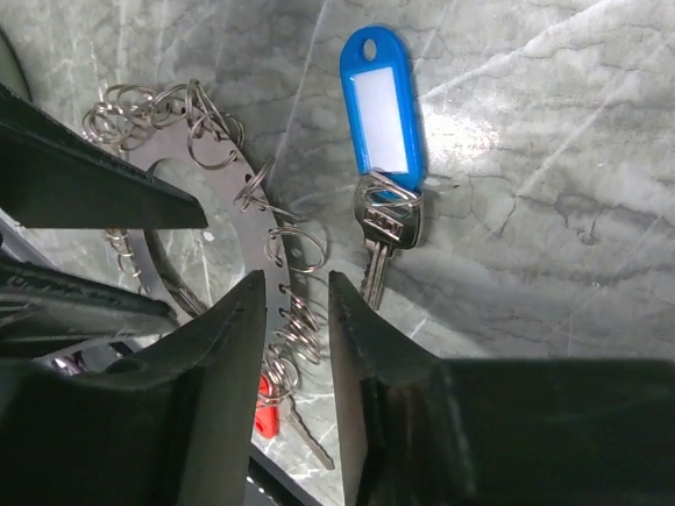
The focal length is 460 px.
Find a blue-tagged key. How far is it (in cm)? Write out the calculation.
Position in the image: (374, 63)
Opposite edges: (366, 26), (393, 180)
Size in pixels = √((393 − 366)² + (180 − 26)²) = 156 px
Real size ≈ 4.3 cm
Depth = focal length × real size ÷ size in pixels = 460 × 4.3 ÷ 156 = 12.7 cm
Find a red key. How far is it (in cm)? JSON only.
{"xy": [268, 415], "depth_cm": 24.0}
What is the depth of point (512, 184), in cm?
11.4
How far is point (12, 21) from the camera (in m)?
0.285
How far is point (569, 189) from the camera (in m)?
0.106
